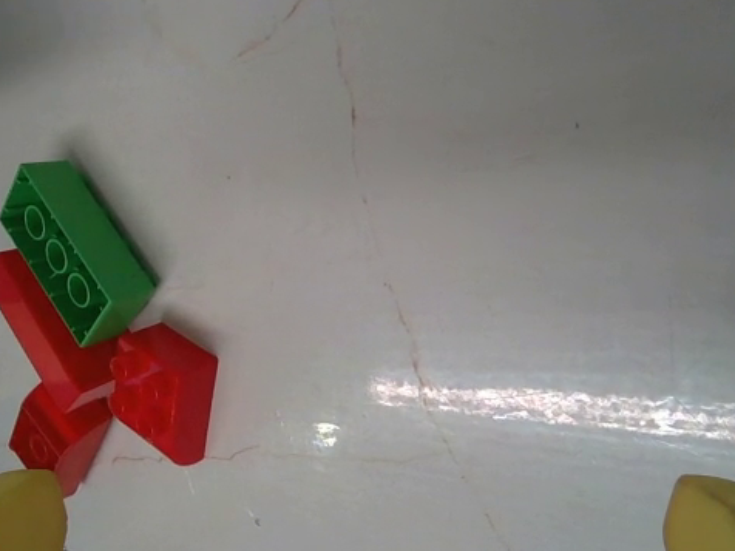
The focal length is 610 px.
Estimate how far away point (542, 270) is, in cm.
14.6
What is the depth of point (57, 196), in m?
0.217
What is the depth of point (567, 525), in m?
0.158
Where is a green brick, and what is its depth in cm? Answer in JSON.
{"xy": [98, 284], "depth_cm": 21.8}
